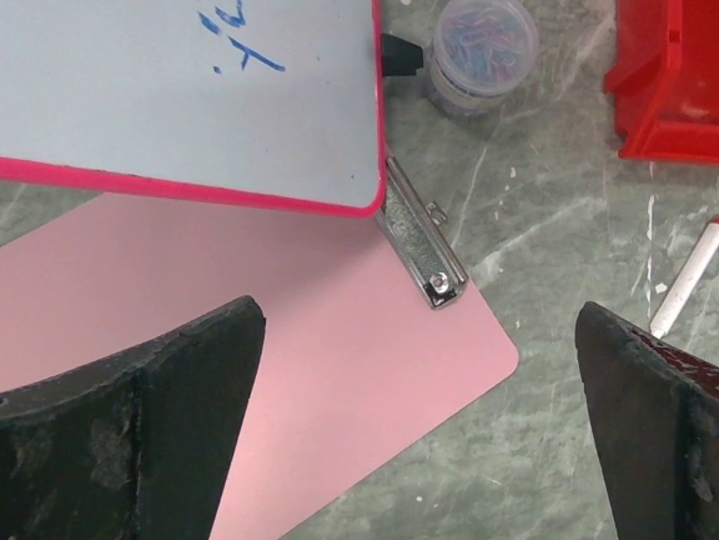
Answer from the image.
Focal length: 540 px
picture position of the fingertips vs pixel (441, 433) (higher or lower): higher
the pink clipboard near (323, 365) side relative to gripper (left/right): left
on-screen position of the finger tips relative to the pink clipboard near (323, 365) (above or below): above
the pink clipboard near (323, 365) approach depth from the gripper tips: 64 mm
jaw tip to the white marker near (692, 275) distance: 278 mm
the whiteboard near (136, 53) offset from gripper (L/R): 96 mm to the left
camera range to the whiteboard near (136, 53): 178 mm
